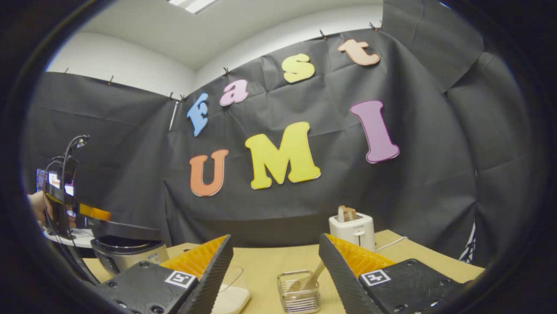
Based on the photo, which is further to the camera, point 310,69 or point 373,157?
point 310,69

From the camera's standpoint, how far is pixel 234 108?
3.585 ft

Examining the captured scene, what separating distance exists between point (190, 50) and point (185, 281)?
3025 millimetres

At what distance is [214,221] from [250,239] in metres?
0.262

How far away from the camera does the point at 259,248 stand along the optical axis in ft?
2.539

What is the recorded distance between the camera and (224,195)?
3.030ft

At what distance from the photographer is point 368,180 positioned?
65.2 cm

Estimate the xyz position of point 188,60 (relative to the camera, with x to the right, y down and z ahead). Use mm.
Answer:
(-1424, -1831, 2160)

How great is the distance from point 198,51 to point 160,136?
1881 mm

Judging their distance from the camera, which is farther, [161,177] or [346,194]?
[161,177]

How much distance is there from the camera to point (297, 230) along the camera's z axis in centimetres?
72.5

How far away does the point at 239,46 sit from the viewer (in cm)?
207.7

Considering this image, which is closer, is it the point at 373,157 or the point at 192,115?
the point at 373,157

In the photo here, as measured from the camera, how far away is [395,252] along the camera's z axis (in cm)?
39.7

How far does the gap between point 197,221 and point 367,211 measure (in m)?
0.968

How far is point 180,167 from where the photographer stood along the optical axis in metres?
1.142

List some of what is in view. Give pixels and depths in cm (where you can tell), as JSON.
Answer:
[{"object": "pot", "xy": [127, 253]}, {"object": "white rice dish", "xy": [229, 302], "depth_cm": 24.2}, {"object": "wire chopstick holder", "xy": [298, 299]}, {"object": "lid", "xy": [124, 229]}, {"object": "wooden table", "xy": [264, 264], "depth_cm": 54.6}, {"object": "wooden spoon", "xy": [309, 281], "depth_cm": 22.3}]

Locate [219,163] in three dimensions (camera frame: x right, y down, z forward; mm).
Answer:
(-349, 40, 1004)
